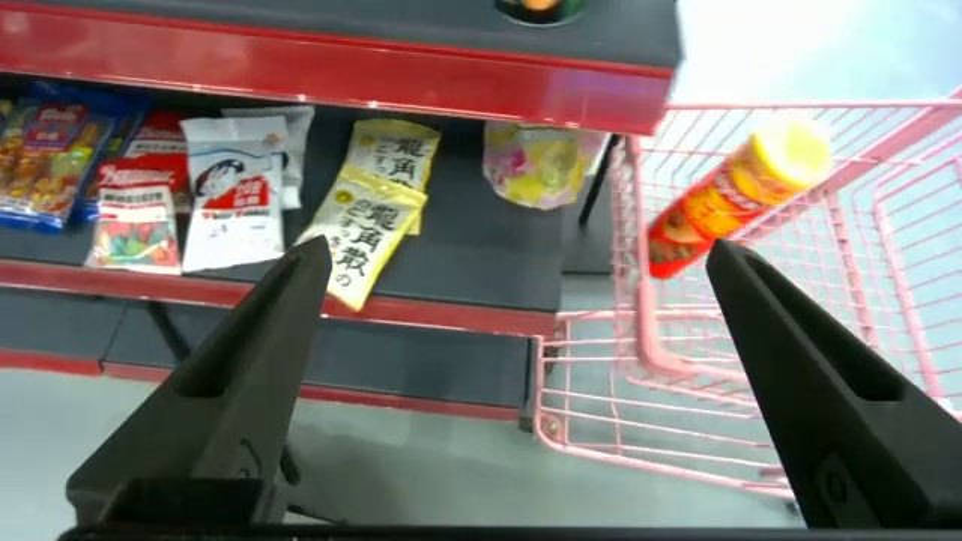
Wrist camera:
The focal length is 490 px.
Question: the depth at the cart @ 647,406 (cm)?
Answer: around 110.0 cm

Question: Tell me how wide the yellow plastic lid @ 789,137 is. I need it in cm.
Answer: around 6.6 cm

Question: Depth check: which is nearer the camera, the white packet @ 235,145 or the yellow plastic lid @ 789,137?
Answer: the yellow plastic lid

